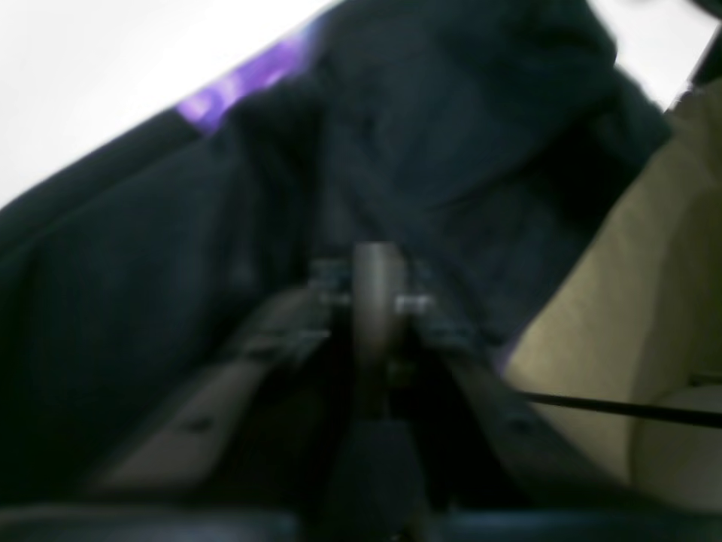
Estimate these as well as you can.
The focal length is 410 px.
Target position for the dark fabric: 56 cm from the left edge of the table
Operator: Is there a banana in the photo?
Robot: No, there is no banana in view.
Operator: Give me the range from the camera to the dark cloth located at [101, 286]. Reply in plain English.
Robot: It's 5.3 in away.
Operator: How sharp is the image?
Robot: Blurry and low in detail
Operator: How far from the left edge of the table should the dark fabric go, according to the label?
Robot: The label says it should go 56 cm from the left edge of the table.
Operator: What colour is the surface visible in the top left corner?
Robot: White
